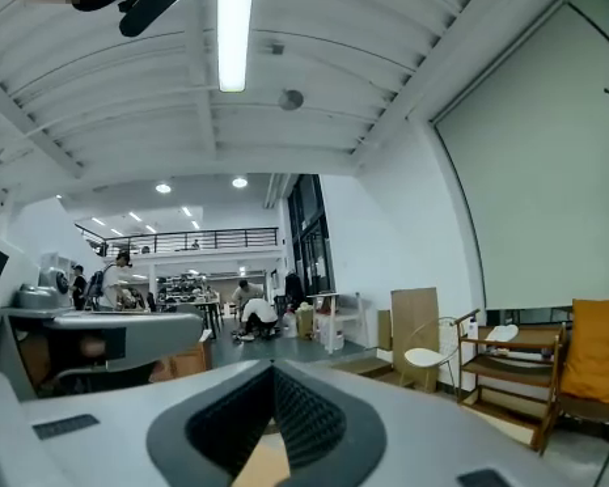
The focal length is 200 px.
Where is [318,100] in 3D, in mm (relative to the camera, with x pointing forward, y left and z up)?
(1823, -185, 1453)

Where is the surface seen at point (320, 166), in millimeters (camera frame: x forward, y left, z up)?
(2594, -223, 1015)

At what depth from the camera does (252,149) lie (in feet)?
7.554

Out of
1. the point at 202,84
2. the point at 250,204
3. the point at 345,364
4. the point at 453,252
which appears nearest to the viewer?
the point at 202,84

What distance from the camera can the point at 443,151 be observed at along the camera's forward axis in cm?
172.6

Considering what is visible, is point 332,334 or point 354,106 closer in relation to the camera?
point 354,106

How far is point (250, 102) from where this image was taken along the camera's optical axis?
1.708 metres

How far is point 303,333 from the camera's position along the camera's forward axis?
10.629ft

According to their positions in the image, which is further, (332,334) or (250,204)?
(250,204)

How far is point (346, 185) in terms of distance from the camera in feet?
10.420

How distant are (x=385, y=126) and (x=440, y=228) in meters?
1.285

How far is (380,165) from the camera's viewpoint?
2.393 meters

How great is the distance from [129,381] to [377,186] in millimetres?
2744

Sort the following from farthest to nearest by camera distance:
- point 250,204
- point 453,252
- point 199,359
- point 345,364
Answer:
1. point 250,204
2. point 345,364
3. point 453,252
4. point 199,359

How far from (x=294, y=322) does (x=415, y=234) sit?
253.0cm

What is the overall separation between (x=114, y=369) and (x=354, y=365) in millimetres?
2448

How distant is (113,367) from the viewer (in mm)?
71

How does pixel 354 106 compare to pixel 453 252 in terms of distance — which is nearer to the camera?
pixel 453 252

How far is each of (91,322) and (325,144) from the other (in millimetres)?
2847

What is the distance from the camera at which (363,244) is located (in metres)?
2.834

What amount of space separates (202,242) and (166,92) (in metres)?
3.838

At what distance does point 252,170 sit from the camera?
2416 mm

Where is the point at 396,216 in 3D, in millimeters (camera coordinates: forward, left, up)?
(2222, -1045, 312)
